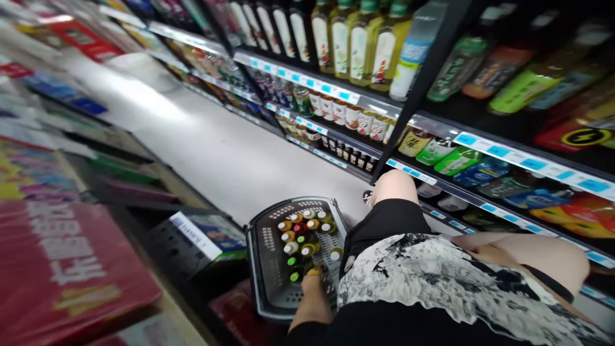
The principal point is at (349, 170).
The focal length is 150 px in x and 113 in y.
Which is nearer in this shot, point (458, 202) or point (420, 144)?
point (420, 144)

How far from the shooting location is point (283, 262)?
692 millimetres

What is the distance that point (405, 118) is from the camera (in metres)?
0.45

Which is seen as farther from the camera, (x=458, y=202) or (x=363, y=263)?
(x=458, y=202)

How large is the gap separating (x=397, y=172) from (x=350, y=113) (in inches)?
15.30

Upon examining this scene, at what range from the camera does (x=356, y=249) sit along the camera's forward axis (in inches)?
17.94

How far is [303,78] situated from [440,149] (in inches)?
23.73

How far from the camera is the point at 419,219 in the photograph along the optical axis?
0.48 metres

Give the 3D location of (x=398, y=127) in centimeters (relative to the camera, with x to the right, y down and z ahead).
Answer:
(15.6, -18.4, 48.9)

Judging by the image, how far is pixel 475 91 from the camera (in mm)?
437

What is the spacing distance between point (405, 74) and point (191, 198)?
139.2 centimetres

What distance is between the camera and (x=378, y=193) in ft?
1.82

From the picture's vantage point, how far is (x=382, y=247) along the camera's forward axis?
1.306 feet

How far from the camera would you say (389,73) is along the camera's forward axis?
41.8 cm

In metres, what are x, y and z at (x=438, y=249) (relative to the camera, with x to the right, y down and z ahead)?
(0.203, 0.238, 0.351)

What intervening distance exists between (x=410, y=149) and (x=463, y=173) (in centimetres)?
23.2

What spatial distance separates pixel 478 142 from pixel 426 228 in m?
0.36

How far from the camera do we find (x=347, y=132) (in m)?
0.77

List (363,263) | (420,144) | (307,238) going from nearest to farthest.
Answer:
(363,263), (420,144), (307,238)

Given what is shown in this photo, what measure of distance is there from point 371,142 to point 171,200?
1.28 metres

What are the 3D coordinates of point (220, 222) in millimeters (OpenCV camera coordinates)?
(-689, 359, 811)

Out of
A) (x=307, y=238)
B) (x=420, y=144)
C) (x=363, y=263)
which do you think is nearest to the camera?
(x=363, y=263)
